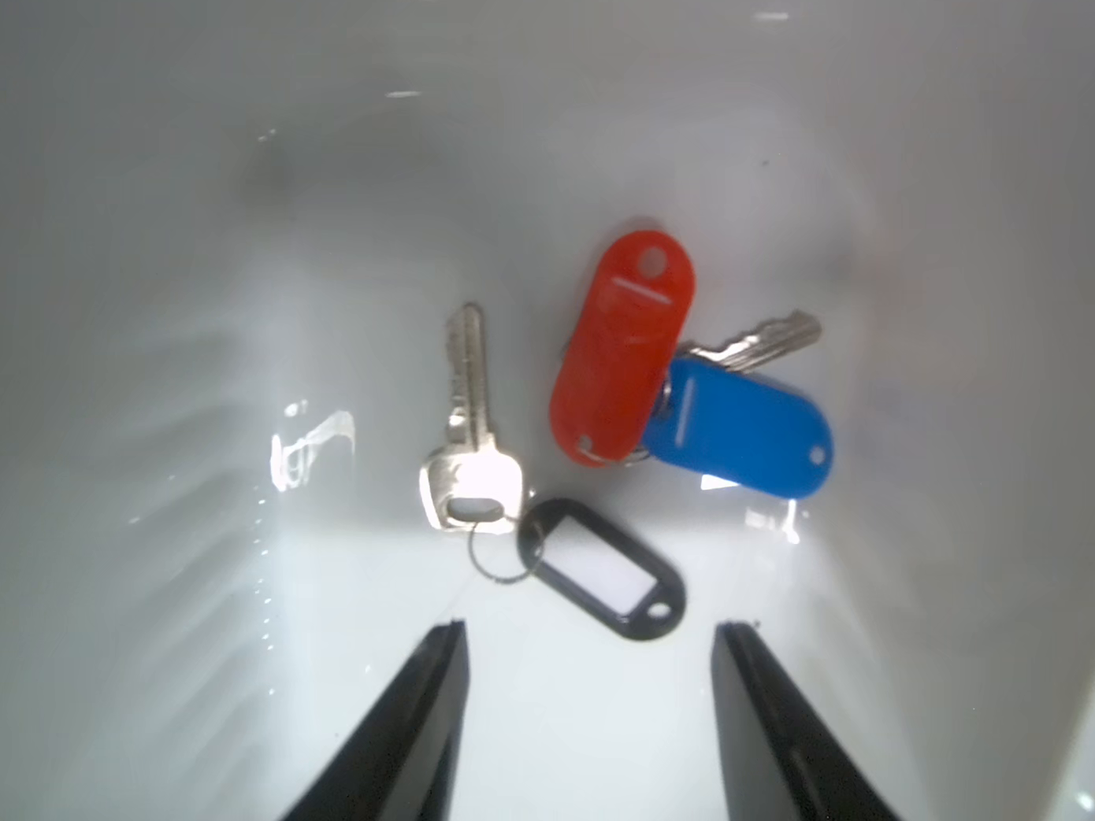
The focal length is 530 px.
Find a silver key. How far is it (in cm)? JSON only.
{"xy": [469, 471], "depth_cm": 12.8}
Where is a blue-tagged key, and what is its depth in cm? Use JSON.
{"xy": [736, 429], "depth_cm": 11.5}
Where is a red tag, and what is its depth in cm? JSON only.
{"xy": [621, 350], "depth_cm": 10.7}
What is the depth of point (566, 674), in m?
0.143
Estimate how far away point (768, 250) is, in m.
0.115
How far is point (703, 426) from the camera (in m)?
0.114
